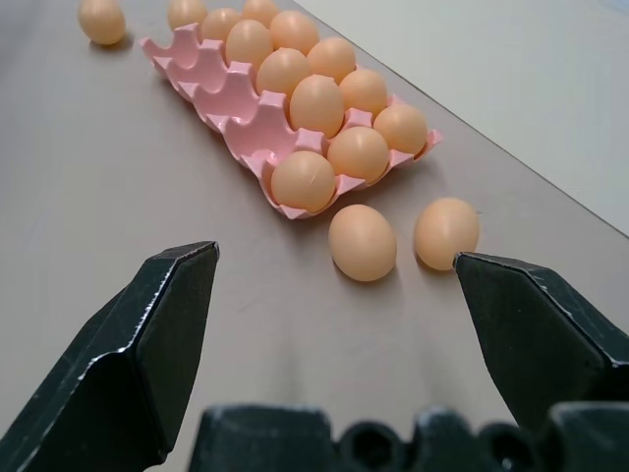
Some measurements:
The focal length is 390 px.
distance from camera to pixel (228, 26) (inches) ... 12.8
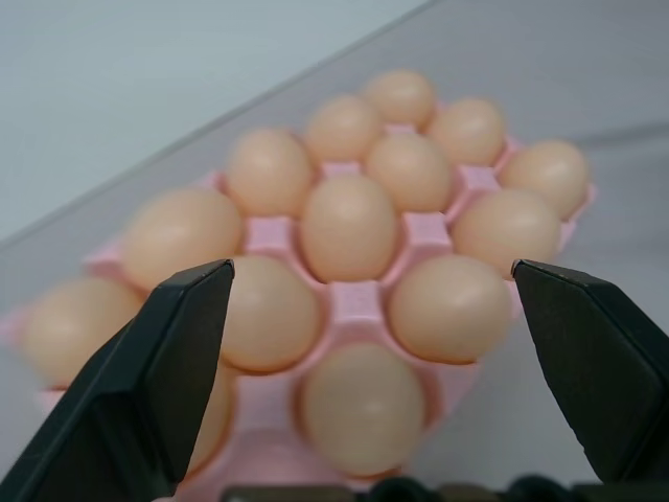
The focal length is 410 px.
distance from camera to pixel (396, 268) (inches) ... 6.3
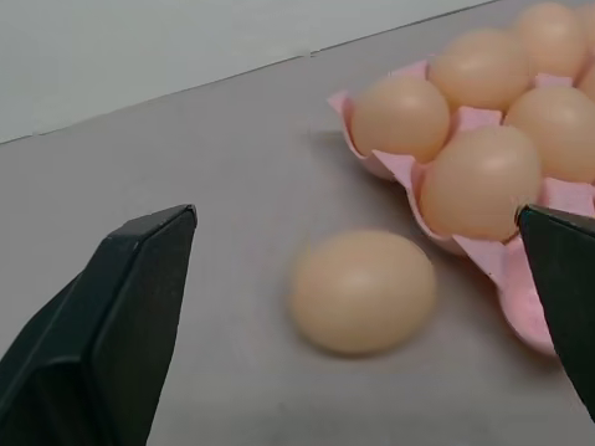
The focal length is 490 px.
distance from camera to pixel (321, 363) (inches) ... 6.0
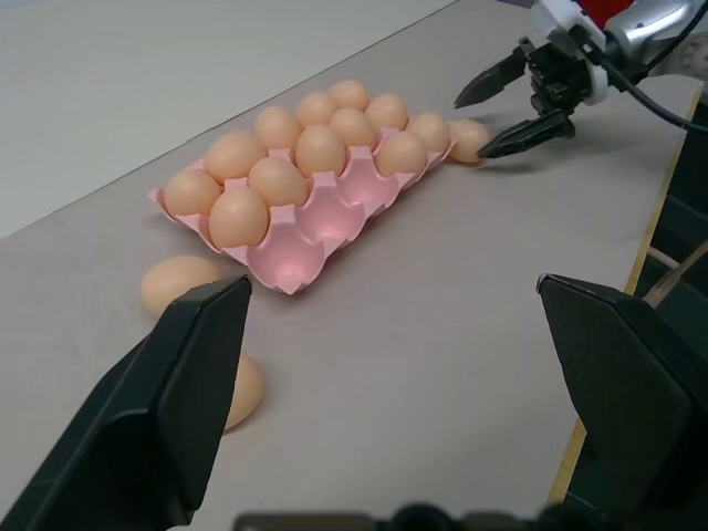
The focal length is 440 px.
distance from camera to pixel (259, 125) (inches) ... 13.3
